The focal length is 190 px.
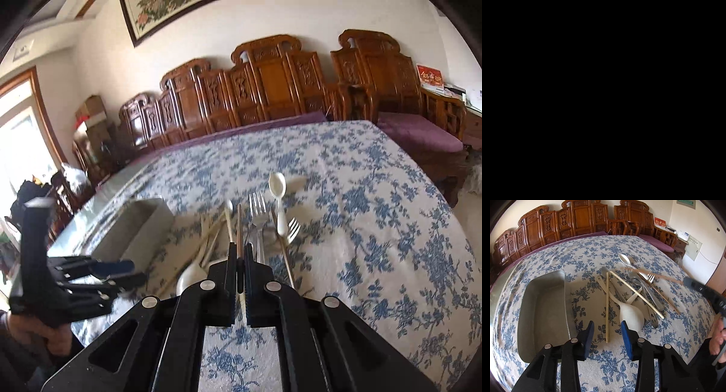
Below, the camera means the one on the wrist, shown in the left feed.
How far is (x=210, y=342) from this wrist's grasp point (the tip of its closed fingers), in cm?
12.6

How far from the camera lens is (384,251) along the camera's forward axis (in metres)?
0.177

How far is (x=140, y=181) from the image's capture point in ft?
2.182

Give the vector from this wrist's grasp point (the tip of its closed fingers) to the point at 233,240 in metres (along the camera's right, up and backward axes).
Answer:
(-0.011, -0.020, -0.148)

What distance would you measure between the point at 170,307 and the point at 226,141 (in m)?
0.689

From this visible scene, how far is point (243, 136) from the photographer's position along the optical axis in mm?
692

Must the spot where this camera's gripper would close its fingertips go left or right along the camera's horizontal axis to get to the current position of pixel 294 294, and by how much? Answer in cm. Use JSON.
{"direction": "right", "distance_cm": 2.3}

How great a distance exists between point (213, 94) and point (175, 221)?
1246 millimetres

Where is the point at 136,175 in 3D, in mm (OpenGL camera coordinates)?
(-469, 130, -748)

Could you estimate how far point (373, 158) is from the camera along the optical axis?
33.5 cm

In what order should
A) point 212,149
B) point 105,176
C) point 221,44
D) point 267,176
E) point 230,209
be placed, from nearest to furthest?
point 230,209, point 267,176, point 212,149, point 221,44, point 105,176

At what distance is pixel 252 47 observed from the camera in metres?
0.974

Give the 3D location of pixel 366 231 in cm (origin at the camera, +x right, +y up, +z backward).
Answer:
(17.5, -3.8, -21.1)

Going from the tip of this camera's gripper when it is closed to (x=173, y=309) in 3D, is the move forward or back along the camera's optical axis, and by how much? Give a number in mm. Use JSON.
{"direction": "back", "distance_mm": 61}

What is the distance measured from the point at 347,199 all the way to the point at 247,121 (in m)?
1.169

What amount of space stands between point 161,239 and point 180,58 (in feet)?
5.225

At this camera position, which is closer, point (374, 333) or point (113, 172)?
point (374, 333)

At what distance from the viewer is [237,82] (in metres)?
1.157

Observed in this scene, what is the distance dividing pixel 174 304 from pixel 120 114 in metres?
2.269

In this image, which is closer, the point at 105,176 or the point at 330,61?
the point at 330,61

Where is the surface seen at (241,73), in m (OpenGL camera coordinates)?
(0.014, 0.949, -1.116)

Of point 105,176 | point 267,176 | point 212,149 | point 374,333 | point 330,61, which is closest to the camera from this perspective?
point 374,333

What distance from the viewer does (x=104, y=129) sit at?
161.9cm

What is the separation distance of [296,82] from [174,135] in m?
1.109

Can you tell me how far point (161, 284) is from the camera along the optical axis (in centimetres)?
24.7

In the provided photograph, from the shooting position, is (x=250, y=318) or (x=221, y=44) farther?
(x=221, y=44)

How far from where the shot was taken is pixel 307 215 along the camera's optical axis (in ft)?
0.894
